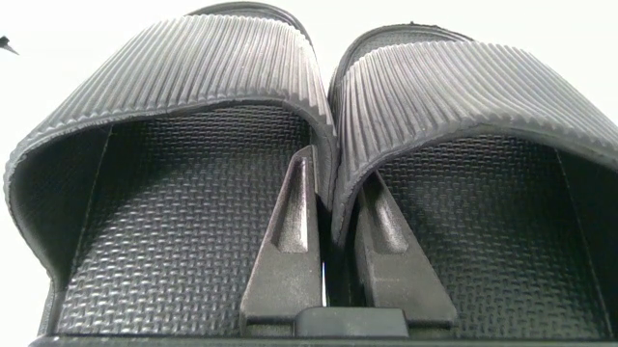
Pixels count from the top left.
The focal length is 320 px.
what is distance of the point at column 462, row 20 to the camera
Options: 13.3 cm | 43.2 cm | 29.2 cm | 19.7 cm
29.2 cm
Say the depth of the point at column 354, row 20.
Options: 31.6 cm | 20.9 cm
31.6 cm
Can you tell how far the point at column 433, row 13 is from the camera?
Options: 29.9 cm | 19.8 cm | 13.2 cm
29.9 cm
